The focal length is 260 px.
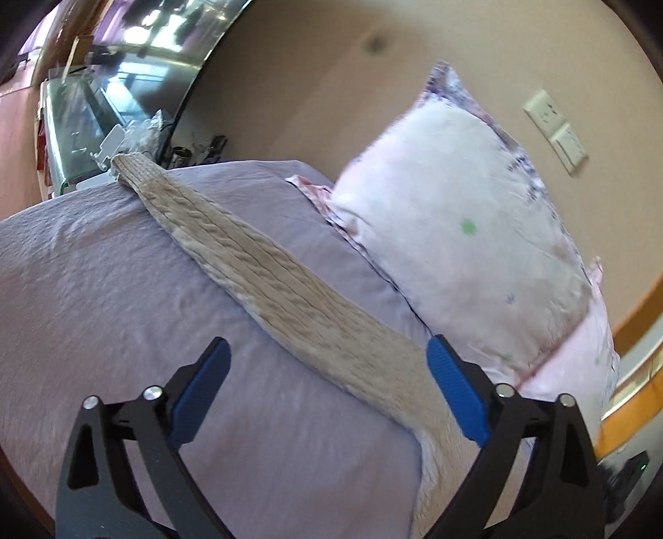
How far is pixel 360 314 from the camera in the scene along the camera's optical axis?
0.844ft

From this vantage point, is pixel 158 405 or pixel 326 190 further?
pixel 326 190

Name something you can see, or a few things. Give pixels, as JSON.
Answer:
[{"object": "lilac bed sheet", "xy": [103, 298]}, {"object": "socket plate", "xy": [555, 129]}]

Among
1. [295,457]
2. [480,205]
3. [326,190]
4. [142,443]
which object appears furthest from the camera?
[326,190]

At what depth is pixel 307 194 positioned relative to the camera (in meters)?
0.341

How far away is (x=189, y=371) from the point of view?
0.078 metres

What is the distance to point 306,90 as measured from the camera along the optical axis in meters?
0.495

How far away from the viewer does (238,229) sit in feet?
0.692

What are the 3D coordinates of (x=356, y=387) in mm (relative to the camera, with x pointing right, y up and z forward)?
(21, -94, 193)

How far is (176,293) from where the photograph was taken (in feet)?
0.495

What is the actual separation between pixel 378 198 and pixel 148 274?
0.253 metres

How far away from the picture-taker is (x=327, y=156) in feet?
1.844

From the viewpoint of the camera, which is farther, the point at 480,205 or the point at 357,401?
the point at 480,205

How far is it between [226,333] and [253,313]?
0.086 ft

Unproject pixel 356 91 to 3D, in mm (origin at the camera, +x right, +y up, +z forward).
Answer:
(59, 404, 463)

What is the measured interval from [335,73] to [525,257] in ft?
1.766

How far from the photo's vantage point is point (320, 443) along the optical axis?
145 millimetres

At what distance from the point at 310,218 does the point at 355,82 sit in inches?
15.38
